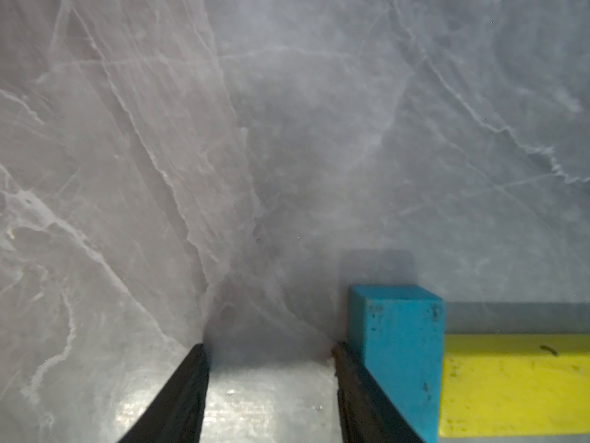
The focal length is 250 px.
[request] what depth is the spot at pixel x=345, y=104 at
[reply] 9.9 centimetres.
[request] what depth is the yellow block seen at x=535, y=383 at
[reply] 10.2 centimetres.
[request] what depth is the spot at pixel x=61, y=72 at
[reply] 8.3 centimetres.
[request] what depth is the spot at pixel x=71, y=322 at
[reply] 9.0 centimetres.
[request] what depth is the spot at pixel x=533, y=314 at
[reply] 11.6 centimetres.
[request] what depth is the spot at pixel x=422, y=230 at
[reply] 10.7 centimetres.
